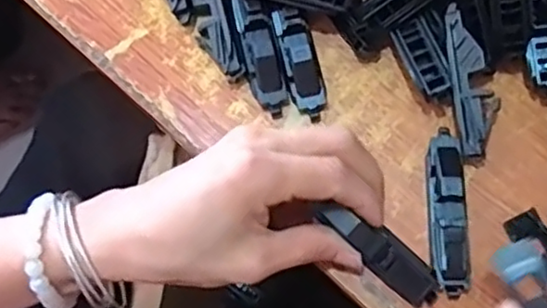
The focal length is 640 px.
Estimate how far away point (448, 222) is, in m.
0.315
